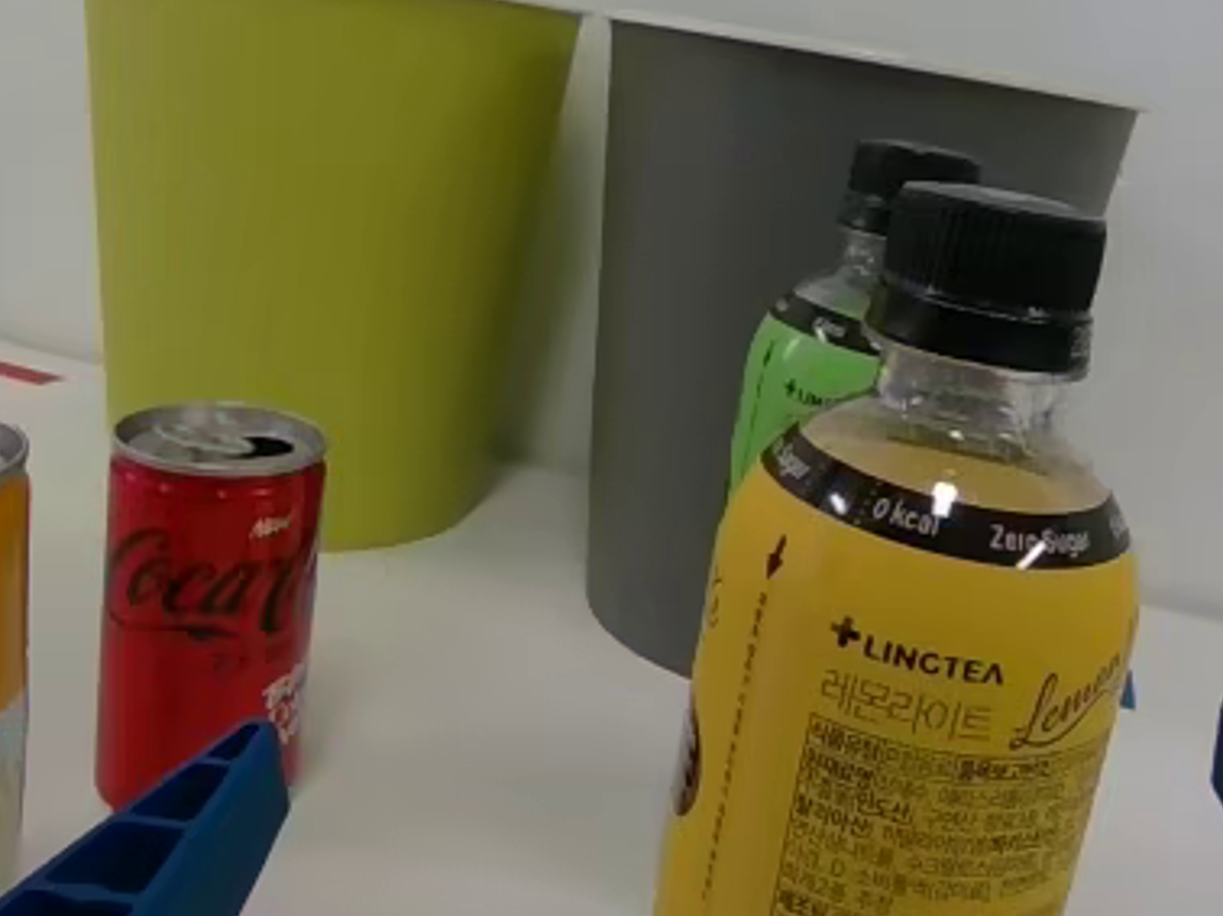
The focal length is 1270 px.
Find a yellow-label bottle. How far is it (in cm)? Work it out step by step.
Position in the image: (891, 859)
Edges: (684, 777), (1079, 846)
Size in pixels = √((1079 - 684)² + (846 - 777)²) = 401 px
Actual size ≈ 5.7 cm
Depth = focal length · actual size / size in pixels = 1270 · 5.7 / 401 = 18.1 cm
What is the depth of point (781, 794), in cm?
17.2
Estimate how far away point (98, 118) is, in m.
0.480
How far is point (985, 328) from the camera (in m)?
0.168
